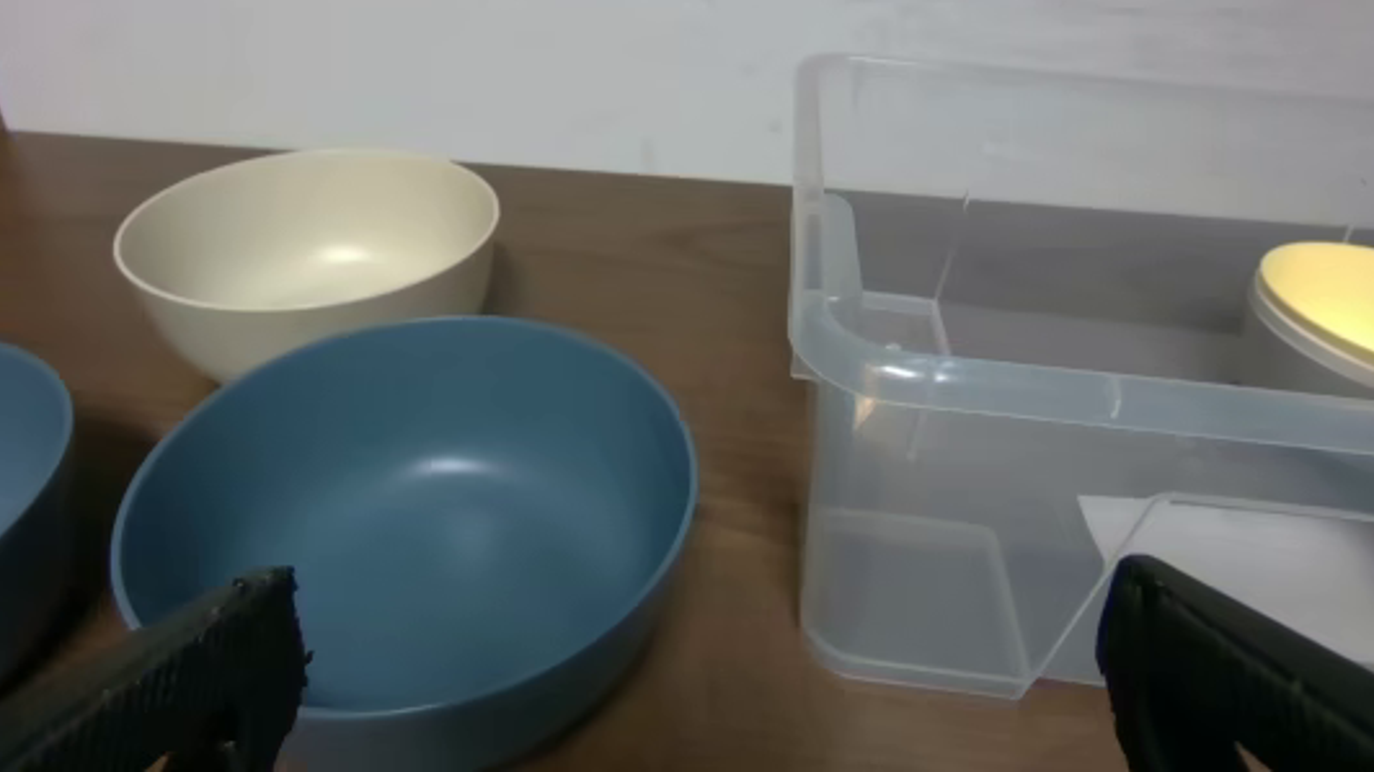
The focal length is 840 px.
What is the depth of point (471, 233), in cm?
43.5
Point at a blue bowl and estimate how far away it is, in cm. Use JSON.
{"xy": [448, 460], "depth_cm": 33.7}
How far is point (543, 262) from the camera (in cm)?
50.2
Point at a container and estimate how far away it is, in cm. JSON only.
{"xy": [1044, 215], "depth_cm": 42.9}
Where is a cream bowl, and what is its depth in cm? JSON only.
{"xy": [298, 246], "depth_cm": 46.4}
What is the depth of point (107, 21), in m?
0.59
